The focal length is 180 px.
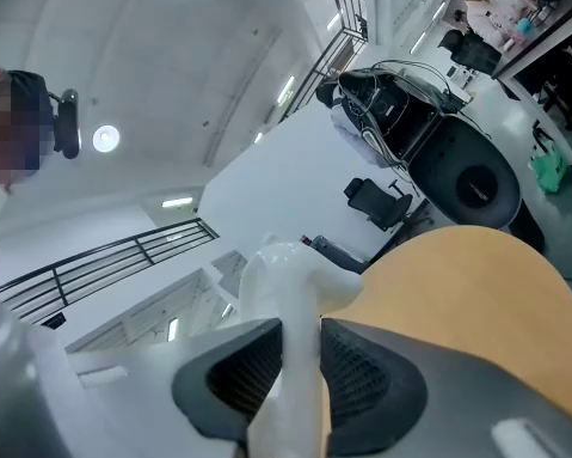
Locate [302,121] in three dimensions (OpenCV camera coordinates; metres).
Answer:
(0.215, -1.559, 2.389)

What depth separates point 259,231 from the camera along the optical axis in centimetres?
313.7

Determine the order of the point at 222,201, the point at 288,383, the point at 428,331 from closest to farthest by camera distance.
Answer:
the point at 288,383 → the point at 428,331 → the point at 222,201

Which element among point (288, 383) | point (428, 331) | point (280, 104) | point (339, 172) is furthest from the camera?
point (280, 104)

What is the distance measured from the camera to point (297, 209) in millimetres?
2717

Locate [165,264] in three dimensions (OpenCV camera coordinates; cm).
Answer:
(-185.3, 53.2, 250.5)

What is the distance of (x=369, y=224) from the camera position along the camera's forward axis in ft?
7.496

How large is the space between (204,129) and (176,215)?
2723mm

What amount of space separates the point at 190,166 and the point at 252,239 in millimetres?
4047

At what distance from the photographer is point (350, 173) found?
2.297 m

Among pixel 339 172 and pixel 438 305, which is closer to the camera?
pixel 438 305

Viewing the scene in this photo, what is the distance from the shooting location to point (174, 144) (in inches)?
175.02

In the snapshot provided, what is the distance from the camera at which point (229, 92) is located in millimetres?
4378

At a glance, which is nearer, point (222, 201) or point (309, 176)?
point (309, 176)

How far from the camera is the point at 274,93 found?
17.486ft

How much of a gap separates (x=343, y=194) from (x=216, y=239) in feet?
8.253

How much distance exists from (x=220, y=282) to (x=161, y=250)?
4.699 ft

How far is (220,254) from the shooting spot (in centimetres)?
323.1

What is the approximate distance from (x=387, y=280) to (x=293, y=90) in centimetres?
687.3

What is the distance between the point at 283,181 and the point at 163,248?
2.364m

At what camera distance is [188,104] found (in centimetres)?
386.3

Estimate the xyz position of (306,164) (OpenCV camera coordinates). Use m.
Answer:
(0.283, -0.938, 2.521)

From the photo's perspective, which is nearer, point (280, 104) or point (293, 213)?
point (293, 213)
